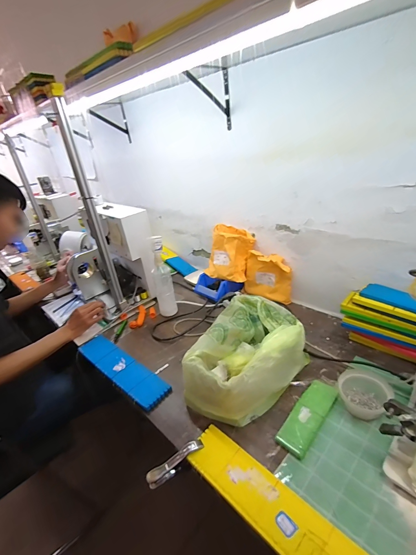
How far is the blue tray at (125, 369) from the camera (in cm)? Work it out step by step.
Edges: (89, 340), (161, 401)
Actual size ≈ 26.3 cm
Size in the image = √((161 - 89)² + (401 - 340)²) = 94 px
Focal length ≈ 270 px
Distance from the camera = focal length · actual size / size in the image = 270 · 26.3 / 94 = 75.5 cm
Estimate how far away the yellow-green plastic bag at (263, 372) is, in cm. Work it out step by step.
Edges: (289, 311), (200, 415)
Actual size ≈ 33.7 cm
Size in the image = √((289 - 200)² + (415 - 311)²) = 137 px
Distance from the camera = focal length · actual size / size in the image = 270 · 33.7 / 137 = 66.4 cm
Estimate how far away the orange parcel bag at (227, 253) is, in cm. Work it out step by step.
Edges: (235, 227), (225, 280)
Actual size ≈ 19.6 cm
Size in the image = √((235 - 225)² + (280 - 227)²) = 54 px
Distance from the camera = focal length · actual size / size in the image = 270 · 19.6 / 54 = 98.0 cm
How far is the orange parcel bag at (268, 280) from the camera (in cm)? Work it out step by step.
Edges: (250, 250), (289, 304)
Actual size ≈ 23.0 cm
Size in the image = √((289 - 250)² + (304 - 250)²) = 67 px
Distance from the camera = focal length · actual size / size in the image = 270 · 23.0 / 67 = 92.7 cm
